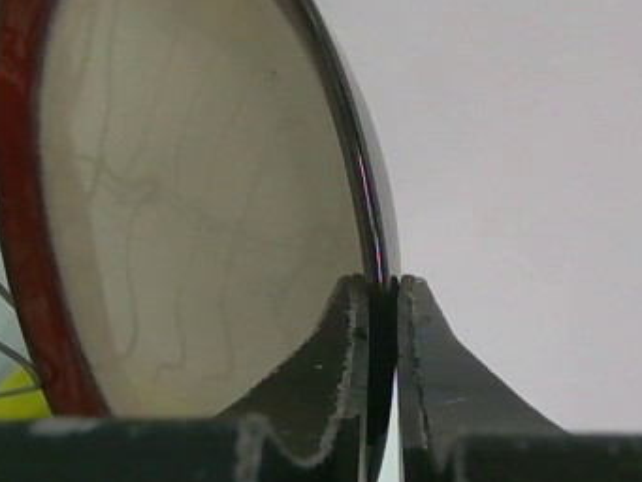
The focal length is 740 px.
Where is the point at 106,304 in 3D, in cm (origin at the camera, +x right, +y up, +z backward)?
(-7.3, -2.1, -26.2)

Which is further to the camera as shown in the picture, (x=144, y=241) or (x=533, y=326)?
(x=533, y=326)

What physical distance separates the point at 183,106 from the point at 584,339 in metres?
0.422

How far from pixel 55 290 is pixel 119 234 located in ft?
0.147

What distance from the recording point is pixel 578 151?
1.488 ft

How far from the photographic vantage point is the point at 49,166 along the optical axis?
0.270m

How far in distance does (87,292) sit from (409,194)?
30.3 cm

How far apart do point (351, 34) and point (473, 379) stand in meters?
0.402

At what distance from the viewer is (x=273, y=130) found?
0.624 ft

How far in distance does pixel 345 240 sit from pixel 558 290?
38.8cm

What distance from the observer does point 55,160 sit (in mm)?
267

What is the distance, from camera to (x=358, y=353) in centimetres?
10.6

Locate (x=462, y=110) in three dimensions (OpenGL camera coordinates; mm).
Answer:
(89, 85, -469)

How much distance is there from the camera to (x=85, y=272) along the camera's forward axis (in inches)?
10.53

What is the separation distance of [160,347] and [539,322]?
1.243 ft

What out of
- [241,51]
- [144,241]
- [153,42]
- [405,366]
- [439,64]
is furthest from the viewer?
[439,64]

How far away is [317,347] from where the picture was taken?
0.109 meters

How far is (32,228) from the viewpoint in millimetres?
279

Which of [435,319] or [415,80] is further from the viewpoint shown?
[415,80]

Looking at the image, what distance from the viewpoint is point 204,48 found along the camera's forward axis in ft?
0.661

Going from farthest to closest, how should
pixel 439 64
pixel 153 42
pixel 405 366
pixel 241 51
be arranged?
pixel 439 64 → pixel 153 42 → pixel 241 51 → pixel 405 366

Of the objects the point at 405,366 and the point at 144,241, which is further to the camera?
the point at 144,241

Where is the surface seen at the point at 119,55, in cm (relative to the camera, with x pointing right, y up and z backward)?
(-6.2, 5.7, -23.1)
